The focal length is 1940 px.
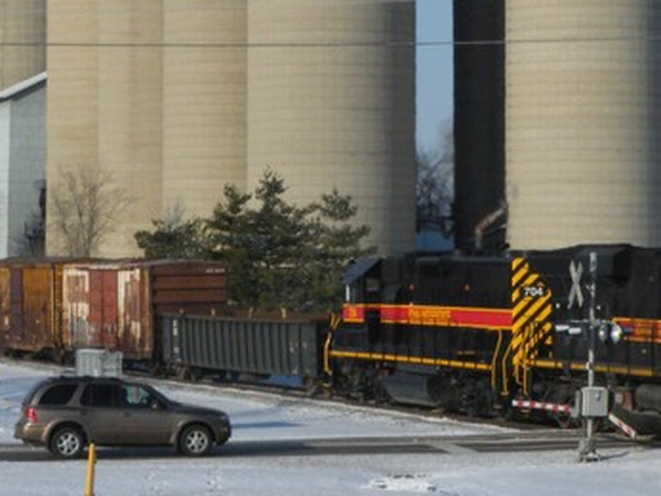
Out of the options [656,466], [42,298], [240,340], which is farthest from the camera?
[42,298]

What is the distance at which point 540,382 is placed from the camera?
45.4 m

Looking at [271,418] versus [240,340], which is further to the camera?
[240,340]

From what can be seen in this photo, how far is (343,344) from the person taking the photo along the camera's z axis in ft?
185

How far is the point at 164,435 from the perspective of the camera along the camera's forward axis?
129 ft

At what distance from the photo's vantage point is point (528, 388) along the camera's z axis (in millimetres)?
45622

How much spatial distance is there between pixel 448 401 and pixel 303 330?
9855mm

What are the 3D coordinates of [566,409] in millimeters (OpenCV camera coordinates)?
(5160, 3516, 42353)

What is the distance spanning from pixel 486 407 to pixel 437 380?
1998 millimetres

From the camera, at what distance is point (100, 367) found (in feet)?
161

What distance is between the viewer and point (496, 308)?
155 feet

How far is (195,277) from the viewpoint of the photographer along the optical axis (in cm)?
6955

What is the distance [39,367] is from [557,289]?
3587cm

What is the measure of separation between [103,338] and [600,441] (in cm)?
3278

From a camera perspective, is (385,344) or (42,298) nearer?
(385,344)

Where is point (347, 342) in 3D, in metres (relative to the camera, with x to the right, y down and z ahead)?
(0.50, 2.71, 56.05)

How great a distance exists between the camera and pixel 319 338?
58187 mm

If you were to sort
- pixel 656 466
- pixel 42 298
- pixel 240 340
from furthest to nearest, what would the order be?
1. pixel 42 298
2. pixel 240 340
3. pixel 656 466

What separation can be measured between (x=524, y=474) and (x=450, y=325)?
14698 millimetres

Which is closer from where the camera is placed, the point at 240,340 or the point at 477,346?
the point at 477,346

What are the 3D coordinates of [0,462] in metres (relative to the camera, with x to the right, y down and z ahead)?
(-6.21, 4.04, 37.16)

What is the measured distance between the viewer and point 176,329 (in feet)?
221

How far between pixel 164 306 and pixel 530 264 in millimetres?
25663
